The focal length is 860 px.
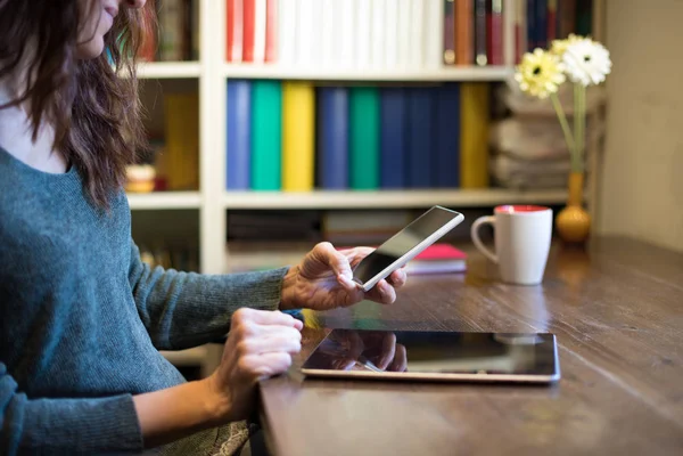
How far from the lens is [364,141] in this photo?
2098 mm

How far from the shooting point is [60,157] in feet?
3.23

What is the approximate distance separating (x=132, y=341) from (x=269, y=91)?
1.17 m

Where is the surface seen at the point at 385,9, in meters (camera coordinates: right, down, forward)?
(0.10, -0.52, 2.04)

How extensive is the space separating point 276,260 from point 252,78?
535mm

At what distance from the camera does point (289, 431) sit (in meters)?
0.67

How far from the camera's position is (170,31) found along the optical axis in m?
2.09

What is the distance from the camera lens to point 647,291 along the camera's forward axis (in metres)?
1.26

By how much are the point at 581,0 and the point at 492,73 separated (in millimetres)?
329

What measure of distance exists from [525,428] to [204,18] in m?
1.53

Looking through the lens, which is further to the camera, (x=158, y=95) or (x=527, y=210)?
(x=158, y=95)

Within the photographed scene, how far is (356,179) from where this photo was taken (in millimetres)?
2111

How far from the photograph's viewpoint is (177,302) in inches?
45.3

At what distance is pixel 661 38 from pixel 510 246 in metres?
0.80

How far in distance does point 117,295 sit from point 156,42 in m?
1.21

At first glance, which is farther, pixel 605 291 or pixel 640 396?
pixel 605 291

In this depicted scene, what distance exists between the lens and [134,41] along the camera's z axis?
117cm

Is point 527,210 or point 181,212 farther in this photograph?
point 181,212

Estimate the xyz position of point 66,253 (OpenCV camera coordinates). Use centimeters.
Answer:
(-27, 3, 86)

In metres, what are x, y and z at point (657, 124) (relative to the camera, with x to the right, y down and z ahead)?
(0.69, -0.23, 1.88)

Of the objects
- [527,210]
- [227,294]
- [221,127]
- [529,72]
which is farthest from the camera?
[221,127]

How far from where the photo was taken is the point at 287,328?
0.85m

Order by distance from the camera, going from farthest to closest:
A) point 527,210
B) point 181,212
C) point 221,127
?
point 181,212 → point 221,127 → point 527,210
